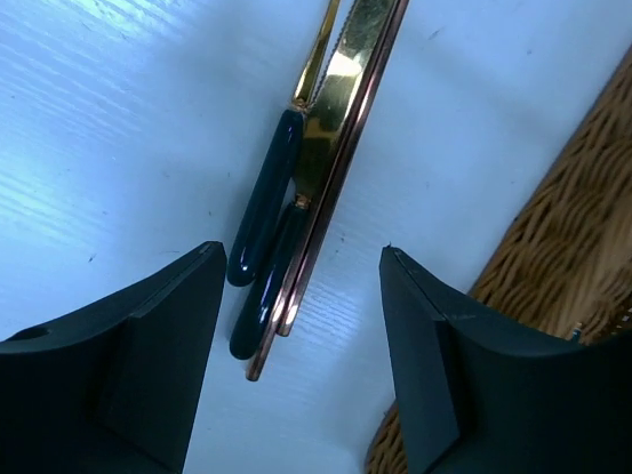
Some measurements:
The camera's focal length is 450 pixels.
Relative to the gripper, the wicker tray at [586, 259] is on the right.
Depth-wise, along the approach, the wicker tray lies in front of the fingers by 2 centimetres.
